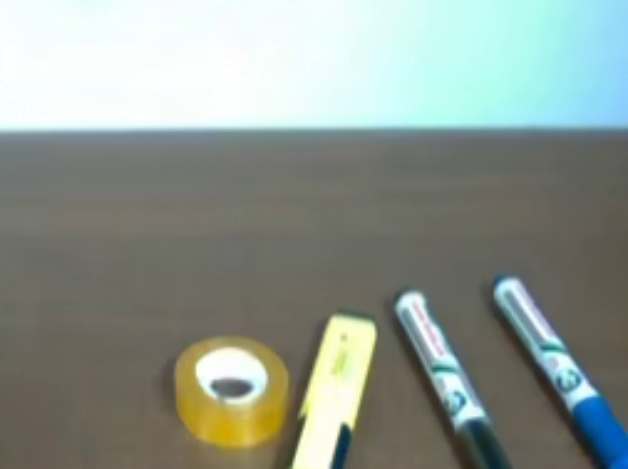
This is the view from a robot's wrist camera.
Query: the tape roll @ (229, 378), width
Reply in plain English.
Result: 0.052 m
Query: The blue-capped marker @ (616, 452) and the tape roll @ (229, 378): distance? Reply in plain English.
Result: Roughly 0.175 m.
